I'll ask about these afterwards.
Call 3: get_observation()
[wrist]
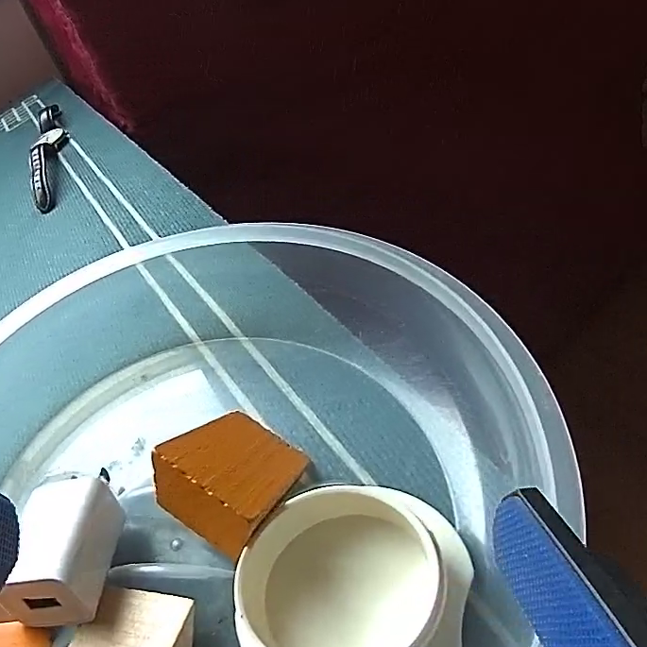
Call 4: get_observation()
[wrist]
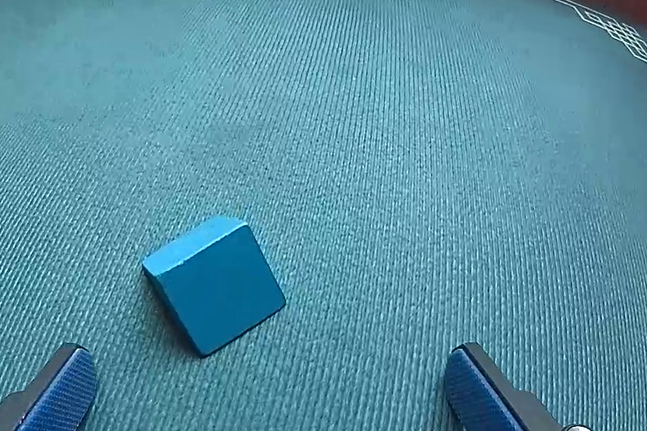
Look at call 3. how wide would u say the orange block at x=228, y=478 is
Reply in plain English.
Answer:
The width across the orange block at x=228, y=478 works out to 0.032 m.
